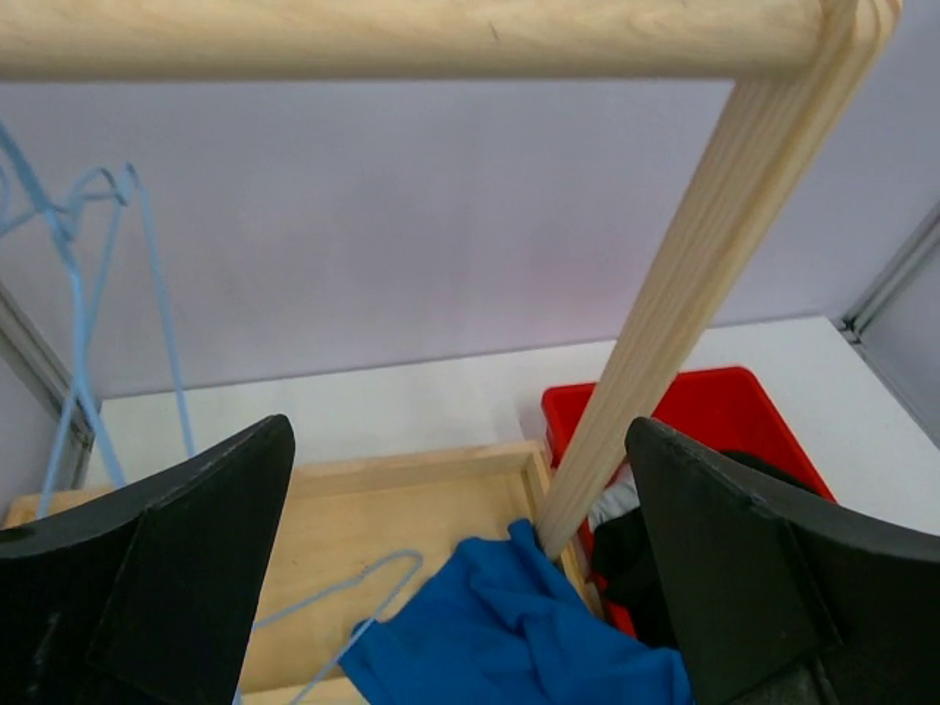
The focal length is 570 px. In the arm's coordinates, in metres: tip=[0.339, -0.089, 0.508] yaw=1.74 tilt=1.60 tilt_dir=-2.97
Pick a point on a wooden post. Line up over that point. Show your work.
Wooden post: pixel (774, 124)
Going straight down, the gripper lands: below the picture
Gap right in the picture ~ 0.117 m
Gap up in the picture ~ 0.131 m
Picture right, in the arm's axes = (cos(yaw), sin(yaw)) = (cos(1.74), sin(1.74)) = (-0.168, 0.986)
Picture up, in the arm's axes = (-sin(yaw), cos(yaw)) = (-0.986, -0.168)
Move = gap right * picture right + gap up * picture up = 0.117 * (-0.168, 0.986) + 0.131 * (-0.986, -0.168) = (-0.149, 0.093) m
Target = tip + move = (0.339, -0.089) + (-0.149, 0.093) = (0.190, 0.004) m
Distance to move = sqrt((-0.149)**2 + 0.093**2) = 0.176 m
Lined up to begin with (within 0.02 m)? 0.176 >= 0.02, so no
